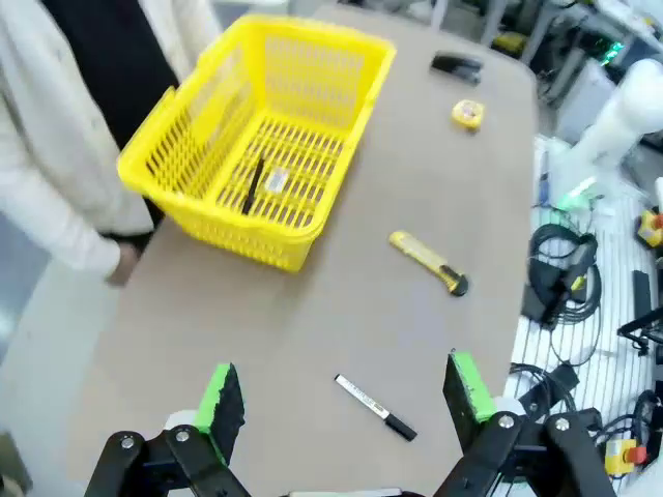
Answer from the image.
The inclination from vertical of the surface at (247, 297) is 90 degrees.
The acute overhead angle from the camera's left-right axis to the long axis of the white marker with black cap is 40 degrees.
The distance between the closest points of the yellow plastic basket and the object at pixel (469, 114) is 18.0 cm.
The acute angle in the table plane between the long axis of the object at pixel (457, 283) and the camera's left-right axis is 43 degrees.
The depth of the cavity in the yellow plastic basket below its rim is 19.0 cm.
